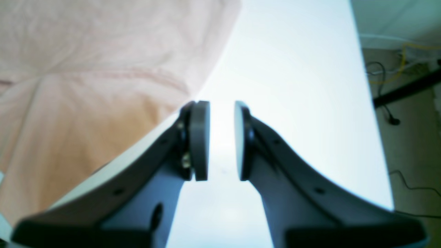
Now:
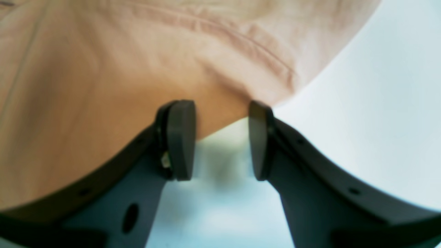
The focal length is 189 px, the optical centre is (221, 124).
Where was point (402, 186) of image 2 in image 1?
hidden
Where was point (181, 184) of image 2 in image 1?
hidden
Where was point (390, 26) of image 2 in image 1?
[239, 55]
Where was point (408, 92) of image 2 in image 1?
[259, 85]
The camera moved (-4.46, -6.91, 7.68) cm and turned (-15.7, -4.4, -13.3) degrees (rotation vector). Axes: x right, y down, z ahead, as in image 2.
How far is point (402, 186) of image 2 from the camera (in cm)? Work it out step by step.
In image 1: hidden, so can't triangulate
Depth by eye ≈ 12.3 cm
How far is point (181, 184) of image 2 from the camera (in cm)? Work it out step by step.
In image 1: hidden, so can't triangulate
Depth by eye ≈ 12.2 cm
